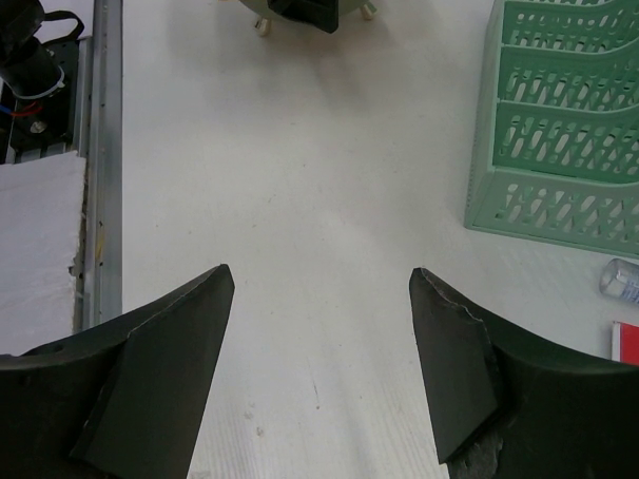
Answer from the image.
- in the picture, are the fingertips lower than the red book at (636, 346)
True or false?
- False.
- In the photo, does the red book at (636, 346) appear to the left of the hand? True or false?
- False.
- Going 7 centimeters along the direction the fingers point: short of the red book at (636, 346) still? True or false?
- False.
